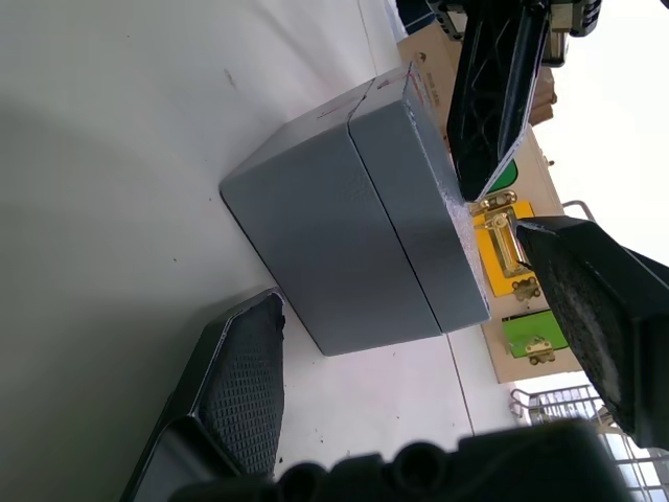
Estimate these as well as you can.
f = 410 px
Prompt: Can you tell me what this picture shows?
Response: A gripper's black fingers surround a grey box-shaped object on a pale surface, with a board carrying green and yellow panels with metal latches, some cardboard and a wire rack behind it.

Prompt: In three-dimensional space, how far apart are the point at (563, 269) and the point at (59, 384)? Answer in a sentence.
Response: I get 90 millimetres.

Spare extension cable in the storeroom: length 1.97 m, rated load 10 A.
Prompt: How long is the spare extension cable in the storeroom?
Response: The spare extension cable is 1.97 m long.

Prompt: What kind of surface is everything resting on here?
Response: Things are resting on a smooth, whitish surface with thin seam lines and a few small dark specks.

